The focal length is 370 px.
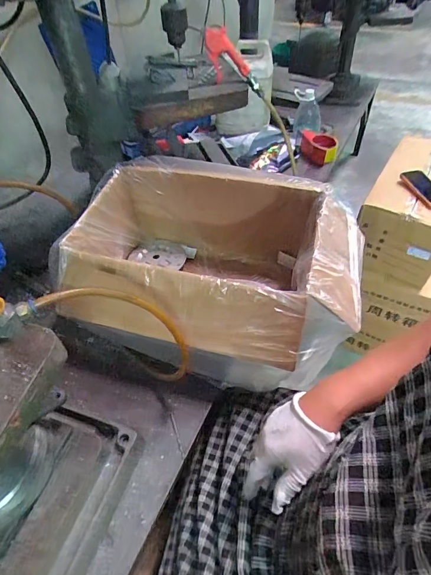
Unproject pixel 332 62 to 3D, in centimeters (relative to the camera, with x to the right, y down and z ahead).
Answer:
(50.4, -97.3, 159.7)

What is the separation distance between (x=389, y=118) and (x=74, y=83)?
1.88 m

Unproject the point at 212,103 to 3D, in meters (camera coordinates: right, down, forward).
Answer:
(-0.006, -0.391, 0.783)

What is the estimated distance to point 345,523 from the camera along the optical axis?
289mm

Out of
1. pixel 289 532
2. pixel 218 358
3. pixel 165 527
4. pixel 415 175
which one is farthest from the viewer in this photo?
pixel 415 175

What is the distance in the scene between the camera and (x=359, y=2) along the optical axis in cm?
133.0

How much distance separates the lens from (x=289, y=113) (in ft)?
4.96

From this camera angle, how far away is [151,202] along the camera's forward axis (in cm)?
84.1

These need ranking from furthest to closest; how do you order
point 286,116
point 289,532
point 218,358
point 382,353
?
point 286,116 > point 218,358 > point 382,353 > point 289,532

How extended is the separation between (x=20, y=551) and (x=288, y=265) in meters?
0.68

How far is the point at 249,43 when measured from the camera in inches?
40.36

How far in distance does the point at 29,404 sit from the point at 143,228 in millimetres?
577

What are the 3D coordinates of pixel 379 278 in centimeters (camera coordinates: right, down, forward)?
(49.4, -2.8, 111.4)

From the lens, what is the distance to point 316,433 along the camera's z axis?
406mm

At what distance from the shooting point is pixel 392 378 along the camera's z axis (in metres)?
0.41

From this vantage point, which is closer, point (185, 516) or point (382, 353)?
point (382, 353)

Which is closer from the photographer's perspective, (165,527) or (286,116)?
(165,527)

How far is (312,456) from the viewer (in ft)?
1.33

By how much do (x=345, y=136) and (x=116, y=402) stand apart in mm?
1499

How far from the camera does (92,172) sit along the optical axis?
942 millimetres

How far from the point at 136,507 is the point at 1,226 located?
0.82m

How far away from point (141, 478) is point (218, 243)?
20.34 inches

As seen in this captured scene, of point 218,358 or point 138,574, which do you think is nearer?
point 218,358
